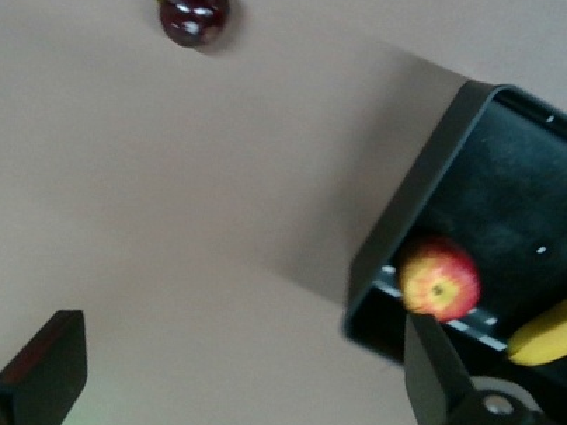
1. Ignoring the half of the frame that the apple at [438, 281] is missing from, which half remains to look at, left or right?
Right.
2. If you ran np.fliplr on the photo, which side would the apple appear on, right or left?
Left.
